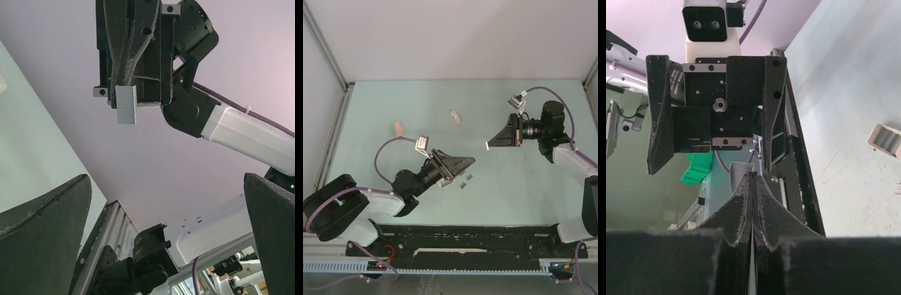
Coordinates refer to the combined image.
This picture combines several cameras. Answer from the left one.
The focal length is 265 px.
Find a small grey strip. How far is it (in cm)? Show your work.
Pixel: (126, 105)
Opposite edges: (125, 86), (127, 123)
Apparent size = √((127 - 125)² + (123 - 86)²) = 37 px
Real size ≈ 2.5 cm
Depth = focal length · real size / apparent size = 265 · 2.5 / 37 = 17.9 cm
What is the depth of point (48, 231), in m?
0.097
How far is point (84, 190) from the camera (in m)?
0.136
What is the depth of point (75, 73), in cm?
68.8
